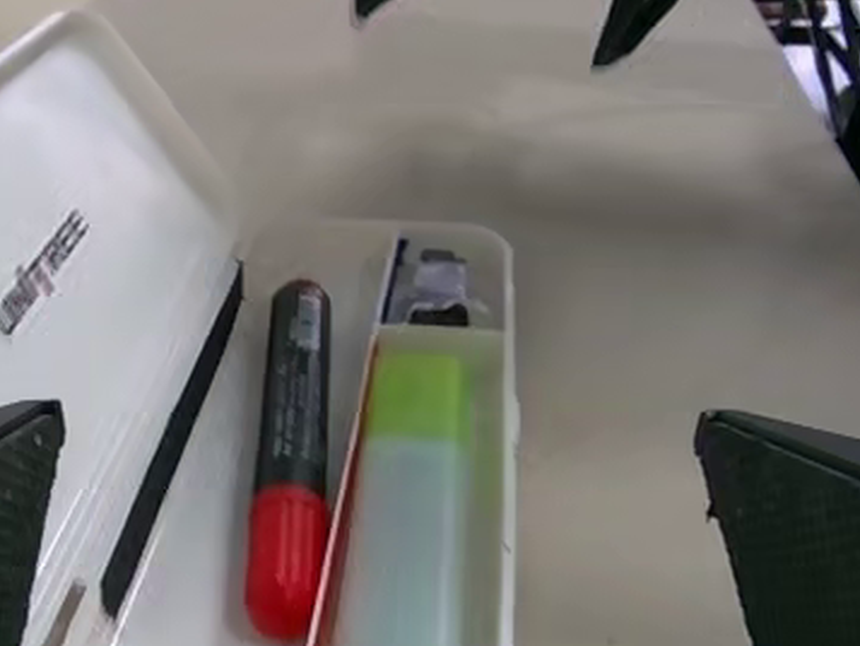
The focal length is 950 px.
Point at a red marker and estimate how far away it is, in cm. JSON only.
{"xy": [285, 451], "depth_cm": 22.7}
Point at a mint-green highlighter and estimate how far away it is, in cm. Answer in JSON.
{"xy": [403, 541], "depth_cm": 21.0}
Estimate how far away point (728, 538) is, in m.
0.097
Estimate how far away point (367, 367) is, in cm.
25.8
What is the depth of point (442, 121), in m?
0.403
